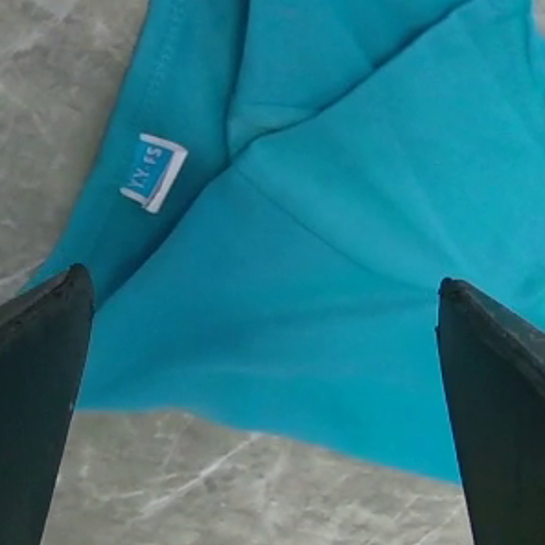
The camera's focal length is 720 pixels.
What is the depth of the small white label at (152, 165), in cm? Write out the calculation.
Physical span: about 2.5 cm
Endpoints: (135, 202), (165, 141)
Apparent span = sqrt((165 - 135)^2 + (202 - 141)^2) = 68 px
Distance from the camera = focal length * physical span / apparent span = 720 * 2.5 / 68 = 26.5 cm
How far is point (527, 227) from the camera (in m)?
0.329
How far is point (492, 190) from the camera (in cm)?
31.5
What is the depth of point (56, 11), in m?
0.242
